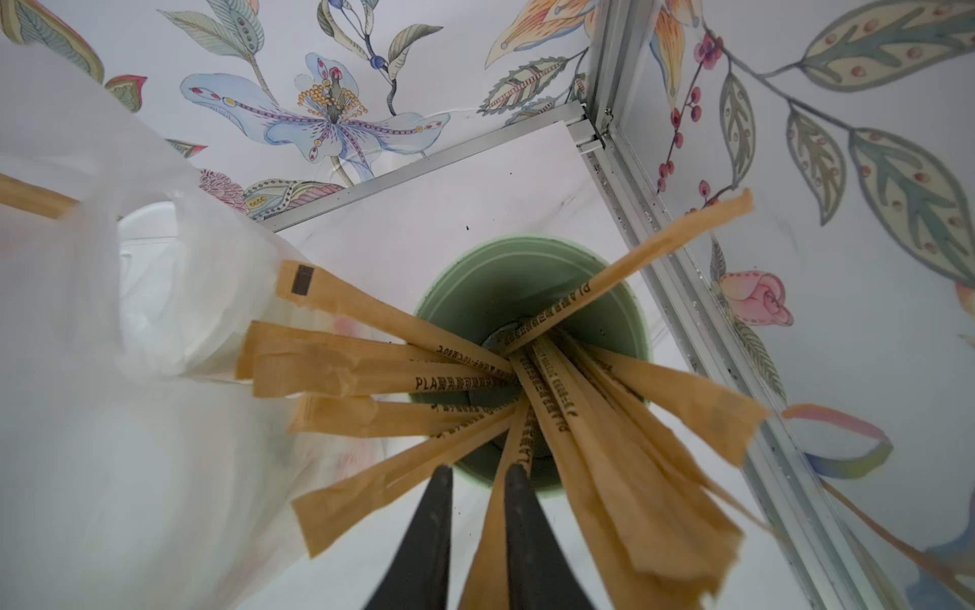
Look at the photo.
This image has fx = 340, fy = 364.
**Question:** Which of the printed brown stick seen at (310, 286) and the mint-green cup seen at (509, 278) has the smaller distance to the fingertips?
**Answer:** The printed brown stick.

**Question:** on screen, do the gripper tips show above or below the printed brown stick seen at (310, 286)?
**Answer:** Below.

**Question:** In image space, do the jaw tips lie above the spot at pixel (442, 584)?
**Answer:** Yes.

